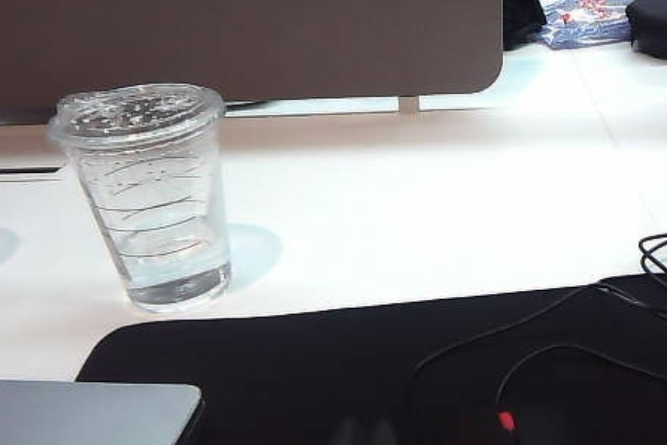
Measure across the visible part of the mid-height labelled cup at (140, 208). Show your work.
Physical size ≈ 13.6 cm
Endpoints: (134, 86), (146, 308)
Apparent size = √((146 − 134)² + (308 − 86)²) = 222 px
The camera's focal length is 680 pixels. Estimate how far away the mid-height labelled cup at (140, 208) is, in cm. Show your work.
Distance from the camera = focal length × physical size ÷ apparent size = 680 × 13.6 ÷ 222 = 41.7 cm
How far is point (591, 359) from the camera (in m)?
0.35
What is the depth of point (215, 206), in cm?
41.7
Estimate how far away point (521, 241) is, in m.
0.48
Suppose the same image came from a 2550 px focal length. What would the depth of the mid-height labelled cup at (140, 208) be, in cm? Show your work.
Distance from the camera = focal length × physical size ÷ apparent size = 2550 × 13.6 ÷ 222 = 156.2 cm
